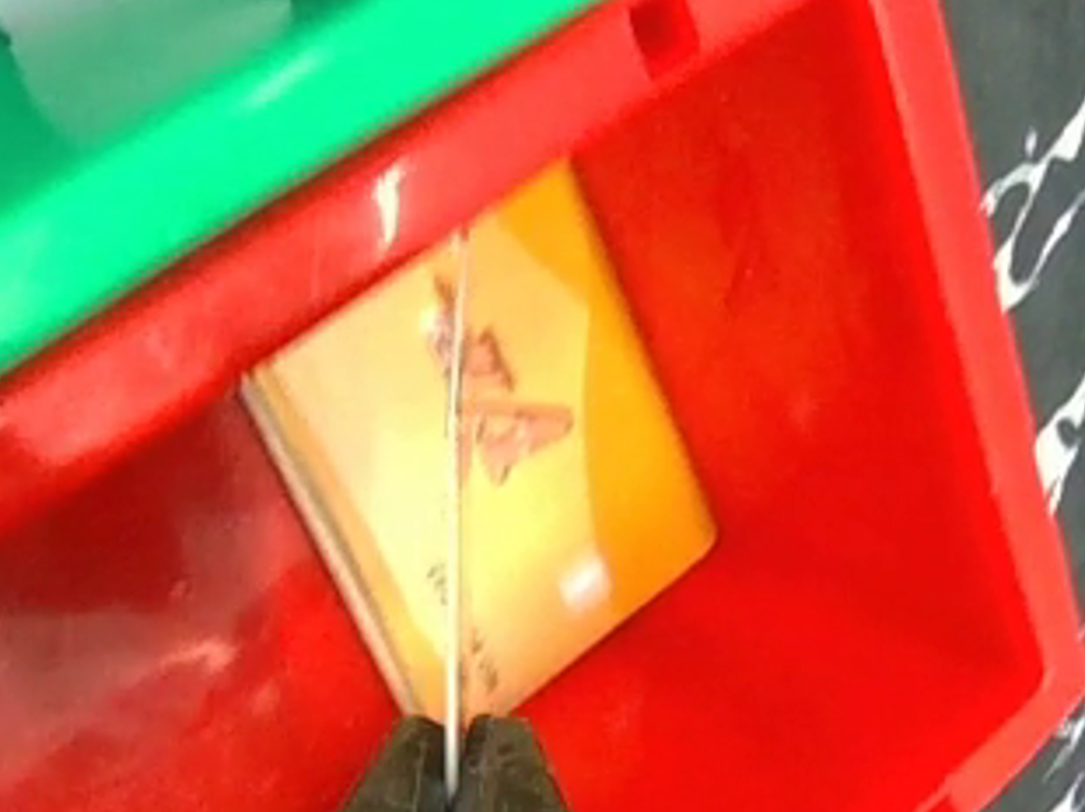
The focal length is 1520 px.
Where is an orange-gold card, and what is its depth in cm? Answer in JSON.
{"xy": [579, 498], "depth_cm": 23.9}
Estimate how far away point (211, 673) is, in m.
0.219
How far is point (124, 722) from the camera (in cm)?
21.4
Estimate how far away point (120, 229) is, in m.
0.121
